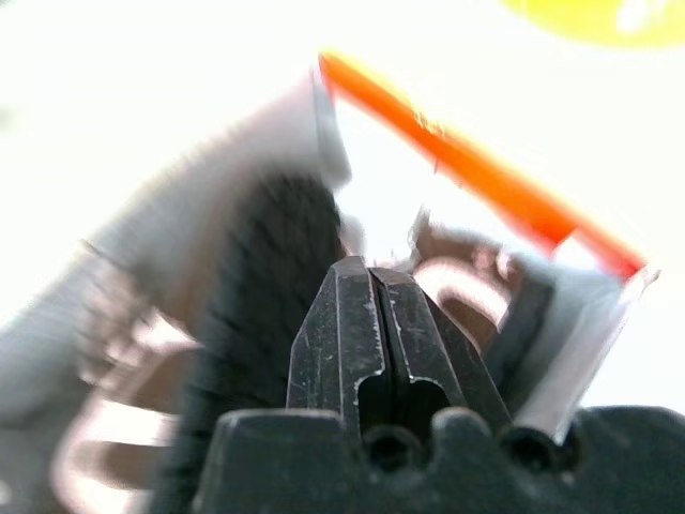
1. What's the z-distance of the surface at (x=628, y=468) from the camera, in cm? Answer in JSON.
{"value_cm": 4.8}
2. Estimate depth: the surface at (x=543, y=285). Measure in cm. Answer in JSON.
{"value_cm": 16.7}
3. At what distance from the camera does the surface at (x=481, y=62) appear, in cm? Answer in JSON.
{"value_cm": 25.1}
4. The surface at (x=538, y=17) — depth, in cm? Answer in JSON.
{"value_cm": 26.5}
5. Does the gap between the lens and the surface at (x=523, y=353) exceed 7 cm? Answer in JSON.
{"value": true}
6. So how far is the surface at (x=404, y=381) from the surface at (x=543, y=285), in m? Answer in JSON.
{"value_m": 0.127}
